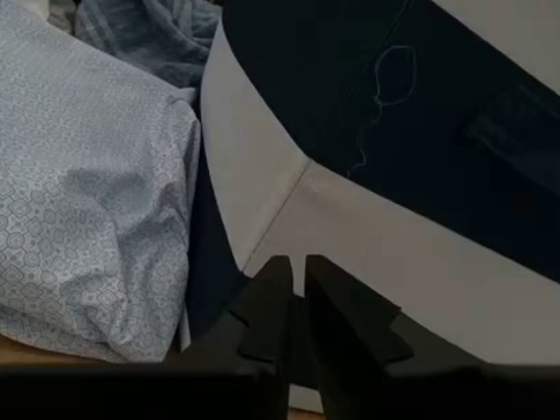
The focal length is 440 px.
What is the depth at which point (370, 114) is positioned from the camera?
15.8 cm

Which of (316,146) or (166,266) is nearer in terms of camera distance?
(316,146)

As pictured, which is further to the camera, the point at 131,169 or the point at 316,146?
the point at 131,169

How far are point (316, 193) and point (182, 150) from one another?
0.13 m

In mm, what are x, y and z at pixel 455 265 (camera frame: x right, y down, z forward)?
(81, 26, 210)

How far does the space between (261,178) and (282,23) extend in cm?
7.3

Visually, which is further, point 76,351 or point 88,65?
point 88,65

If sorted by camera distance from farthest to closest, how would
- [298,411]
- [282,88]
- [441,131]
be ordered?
[298,411]
[282,88]
[441,131]

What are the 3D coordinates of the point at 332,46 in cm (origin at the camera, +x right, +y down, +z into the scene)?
(1.9, -6.1, 16.2)

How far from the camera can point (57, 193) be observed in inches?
8.40

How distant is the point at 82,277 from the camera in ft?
0.67

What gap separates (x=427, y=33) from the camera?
14.1 cm

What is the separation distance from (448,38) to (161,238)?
186mm

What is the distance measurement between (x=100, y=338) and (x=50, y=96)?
18.4cm

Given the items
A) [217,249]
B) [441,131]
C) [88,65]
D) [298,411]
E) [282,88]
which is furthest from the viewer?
[88,65]

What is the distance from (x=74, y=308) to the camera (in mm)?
199

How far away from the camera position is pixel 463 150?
168 mm

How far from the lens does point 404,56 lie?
0.15 meters

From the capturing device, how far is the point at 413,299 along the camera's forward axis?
8.74 inches

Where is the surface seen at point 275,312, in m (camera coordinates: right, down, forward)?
(-0.001, 0.017, 0.074)

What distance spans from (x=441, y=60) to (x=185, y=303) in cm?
18.6

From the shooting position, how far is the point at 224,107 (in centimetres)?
26.1
